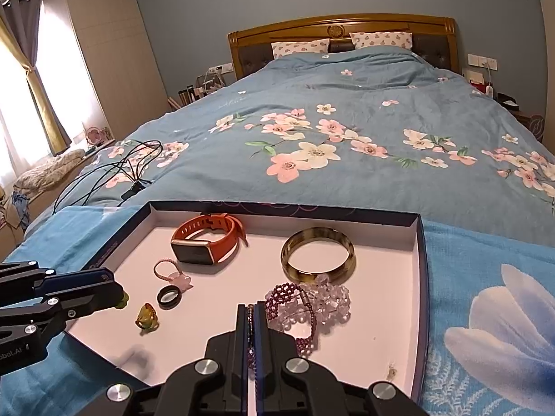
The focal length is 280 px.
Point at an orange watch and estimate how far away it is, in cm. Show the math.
Position in the image: (204, 252)
Edges: (175, 255), (241, 222)
Size in the image = √((241 − 175)² + (255 − 222)²) = 74 px
True size ≈ 7.1 cm
Distance = focal length × true size / size in the image = 280 × 7.1 / 74 = 26.9 cm
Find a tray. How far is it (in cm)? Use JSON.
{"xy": [383, 336], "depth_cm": 16.3}
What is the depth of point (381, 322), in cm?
17.2
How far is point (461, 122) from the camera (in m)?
0.613
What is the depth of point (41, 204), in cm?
171.0
